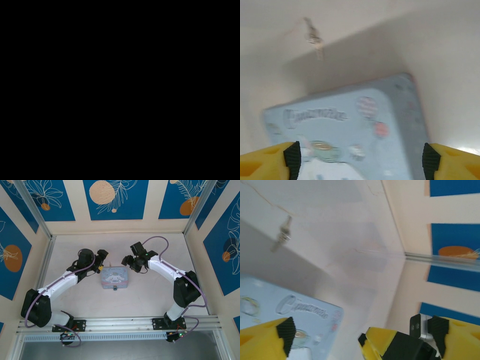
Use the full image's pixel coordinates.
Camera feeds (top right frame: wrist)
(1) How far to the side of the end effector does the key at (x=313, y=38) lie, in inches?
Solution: 2.6 inches left
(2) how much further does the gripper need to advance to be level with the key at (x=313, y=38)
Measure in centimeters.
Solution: 18.4 centimeters
